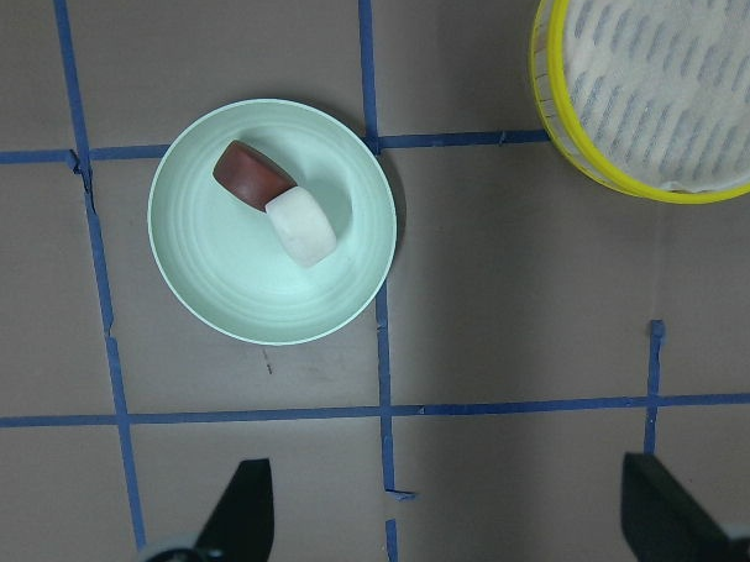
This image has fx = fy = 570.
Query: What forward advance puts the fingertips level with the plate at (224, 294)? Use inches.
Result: Close to 12.8 inches.
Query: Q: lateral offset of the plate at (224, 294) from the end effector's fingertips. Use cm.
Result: My estimate is 16.2 centimeters to the left.
